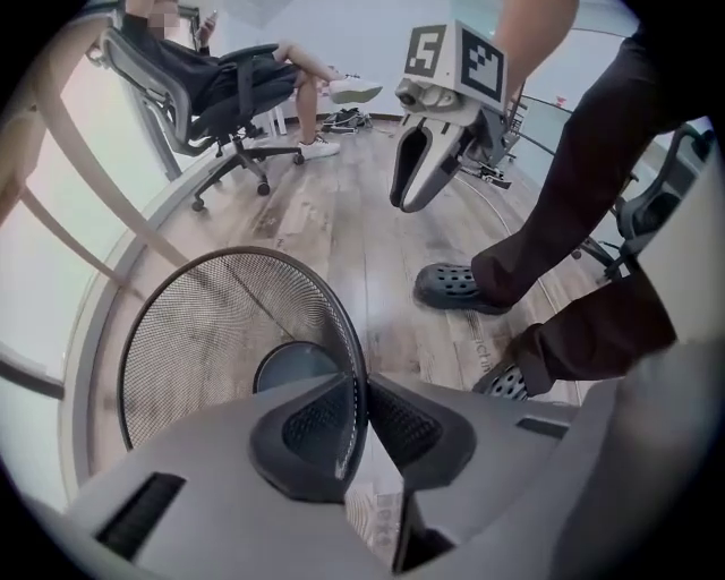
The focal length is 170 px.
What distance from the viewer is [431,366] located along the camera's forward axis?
1.148ft

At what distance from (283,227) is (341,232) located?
0.217m

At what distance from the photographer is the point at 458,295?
0.373m

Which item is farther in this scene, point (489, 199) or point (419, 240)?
point (489, 199)

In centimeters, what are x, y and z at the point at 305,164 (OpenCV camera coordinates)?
(-33.9, -77.3, 89.1)

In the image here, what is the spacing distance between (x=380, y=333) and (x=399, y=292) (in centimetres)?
12.4

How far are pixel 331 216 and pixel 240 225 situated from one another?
0.369m

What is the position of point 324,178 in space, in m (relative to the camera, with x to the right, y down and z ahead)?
(-0.184, -0.575, 0.781)

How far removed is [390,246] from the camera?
1.741ft

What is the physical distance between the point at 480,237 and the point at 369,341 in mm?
601

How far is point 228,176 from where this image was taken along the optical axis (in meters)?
0.864

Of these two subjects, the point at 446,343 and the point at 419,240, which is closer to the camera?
the point at 446,343

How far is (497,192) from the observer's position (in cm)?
84.1

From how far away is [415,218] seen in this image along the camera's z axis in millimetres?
617

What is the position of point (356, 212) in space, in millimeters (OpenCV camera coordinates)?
(-16, -297, 620)

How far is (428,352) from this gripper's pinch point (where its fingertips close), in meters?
0.311

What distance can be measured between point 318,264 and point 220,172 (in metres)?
0.904

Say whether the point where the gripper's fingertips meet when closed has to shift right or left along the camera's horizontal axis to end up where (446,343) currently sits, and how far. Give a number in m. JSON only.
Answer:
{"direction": "right", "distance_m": 0.201}

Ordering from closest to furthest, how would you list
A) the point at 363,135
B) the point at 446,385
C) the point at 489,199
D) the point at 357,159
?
the point at 446,385 < the point at 489,199 < the point at 357,159 < the point at 363,135

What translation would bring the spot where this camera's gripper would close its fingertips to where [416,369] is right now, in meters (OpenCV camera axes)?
(0.115, 0.123, 0.237)

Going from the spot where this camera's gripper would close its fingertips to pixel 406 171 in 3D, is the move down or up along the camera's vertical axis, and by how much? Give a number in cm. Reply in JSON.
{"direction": "up", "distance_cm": 20.1}

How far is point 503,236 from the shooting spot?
0.604 metres

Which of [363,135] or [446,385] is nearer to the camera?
[446,385]

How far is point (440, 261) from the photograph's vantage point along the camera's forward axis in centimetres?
50.8

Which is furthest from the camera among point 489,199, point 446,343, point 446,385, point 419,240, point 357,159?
point 357,159

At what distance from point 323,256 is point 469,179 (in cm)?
108.9

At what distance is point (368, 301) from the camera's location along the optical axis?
429mm
